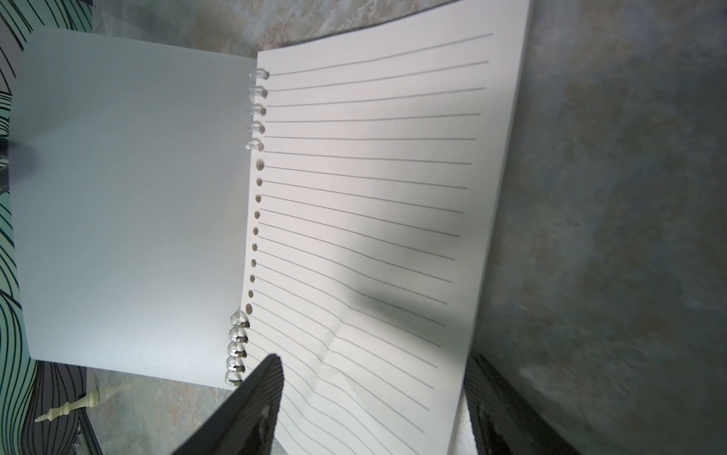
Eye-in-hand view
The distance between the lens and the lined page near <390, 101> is 11 cm.
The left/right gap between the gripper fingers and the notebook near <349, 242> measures 1 cm left.
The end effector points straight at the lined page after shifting 1 cm right and 8 cm up.
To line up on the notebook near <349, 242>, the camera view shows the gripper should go up.
